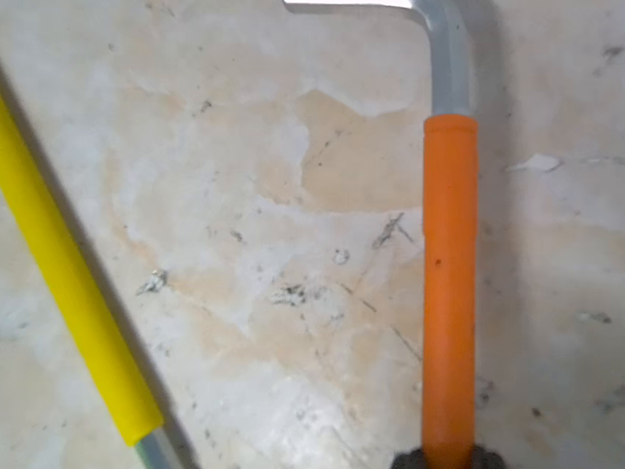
Operator: How far from the camera would you say the yellow hex key seen at <30, 199> is (cm)? Round it.
Robot: Roughly 14 centimeters.
Operator: how far away is point <169, 182> from the camera in this shot
(in cm) Round it.
Robot: Roughly 14 centimeters.
Operator: From where this photo was taken, how far away is point <262, 367> (cm)? Round it.
Robot: Roughly 13 centimeters.
Operator: What depth does the camera see point <531, 70> at (cm)? Round it.
Robot: Roughly 11 centimeters.
Operator: What is the depth value of point <209, 198> (cm)? Round it.
Robot: Roughly 13 centimeters.
Operator: Given point <217, 268> and point <413, 11>, return the one farther from the camera.
Robot: Point <217, 268>.
Operator: Please report the distance between the lens and point <598, 350>. (in cm) Round it.
Robot: Roughly 10 centimeters.
